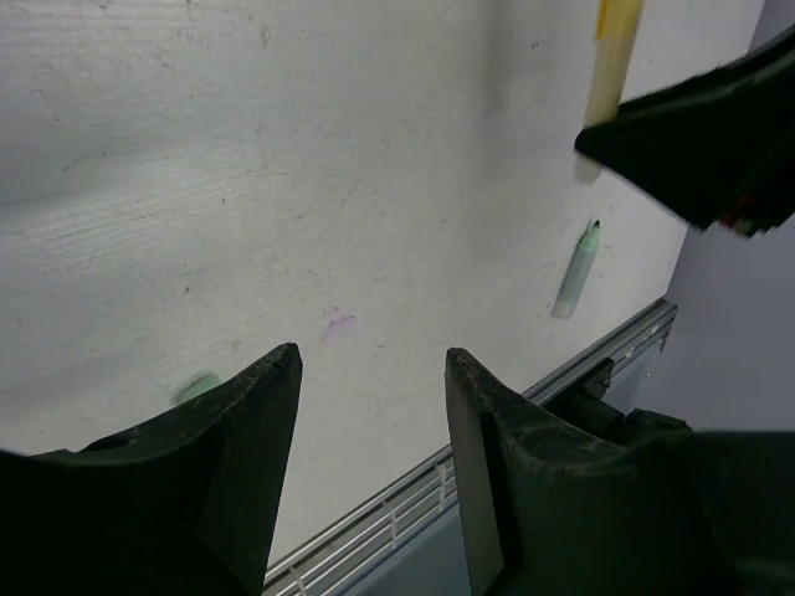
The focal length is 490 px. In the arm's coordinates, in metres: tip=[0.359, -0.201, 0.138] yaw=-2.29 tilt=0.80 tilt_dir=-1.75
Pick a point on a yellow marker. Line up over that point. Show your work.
Yellow marker: at (615, 68)
Where the gripper would land: (208, 243)
Offset right in the image: about 0.188 m
Offset up in the image: about 0.072 m
Image right, in the arm's axes = (cos(yaw), sin(yaw)) = (cos(-2.29), sin(-2.29)) = (-0.659, -0.752)
Image up, in the arm's axes = (-sin(yaw), cos(yaw)) = (0.752, -0.659)
Move = offset right * image right + offset up * image up = 0.188 * (-0.659, -0.752) + 0.072 * (0.752, -0.659) = (-0.070, -0.189) m
New position = tip + move = (0.359, -0.201) + (-0.070, -0.189) = (0.289, -0.390) m
Length of the move = sqrt((-0.070)^2 + (-0.189)^2) = 0.202 m
Lined up to begin with (within 0.02 m)? 0.202 >= 0.02, so no
